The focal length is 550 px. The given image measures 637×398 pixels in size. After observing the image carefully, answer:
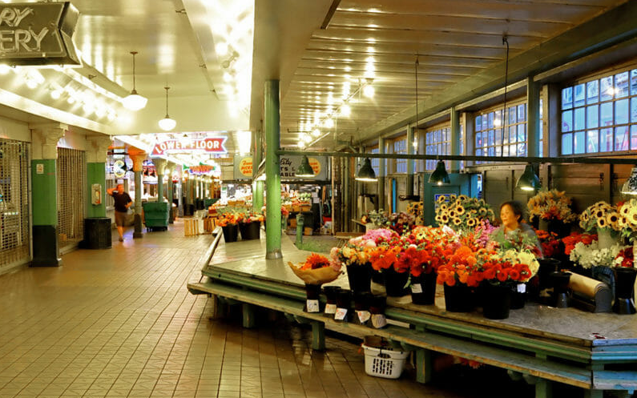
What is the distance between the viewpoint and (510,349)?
13.8ft

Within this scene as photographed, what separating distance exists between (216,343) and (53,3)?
12.3 ft

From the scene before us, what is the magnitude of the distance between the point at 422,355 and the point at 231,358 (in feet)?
6.09

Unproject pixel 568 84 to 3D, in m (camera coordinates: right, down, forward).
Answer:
(3.13, -1.45, 7.11)

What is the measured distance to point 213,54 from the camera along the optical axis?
671 centimetres

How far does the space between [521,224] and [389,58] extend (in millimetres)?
2783

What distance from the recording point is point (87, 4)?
6.43 m

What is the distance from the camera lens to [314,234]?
18128 millimetres

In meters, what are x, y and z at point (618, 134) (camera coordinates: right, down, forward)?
(3.24, -0.71, 6.18)

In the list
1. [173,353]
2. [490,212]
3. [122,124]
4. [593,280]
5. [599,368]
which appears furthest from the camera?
[122,124]

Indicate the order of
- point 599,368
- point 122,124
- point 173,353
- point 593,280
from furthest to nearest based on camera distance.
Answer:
point 122,124
point 173,353
point 593,280
point 599,368

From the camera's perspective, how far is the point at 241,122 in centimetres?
1377

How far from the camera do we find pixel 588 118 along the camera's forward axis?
22.0 ft

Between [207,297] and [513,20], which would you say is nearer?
[513,20]

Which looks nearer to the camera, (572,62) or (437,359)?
(437,359)

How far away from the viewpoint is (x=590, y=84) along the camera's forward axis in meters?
6.72

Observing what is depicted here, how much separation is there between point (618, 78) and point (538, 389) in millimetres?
3835

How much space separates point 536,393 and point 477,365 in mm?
679

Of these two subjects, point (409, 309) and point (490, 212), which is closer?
point (409, 309)

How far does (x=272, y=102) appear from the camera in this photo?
6805mm

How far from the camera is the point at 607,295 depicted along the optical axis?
14.6 feet

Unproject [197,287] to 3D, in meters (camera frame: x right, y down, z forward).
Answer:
(-1.54, 1.13, 6.85)

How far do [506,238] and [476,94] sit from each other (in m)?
4.45
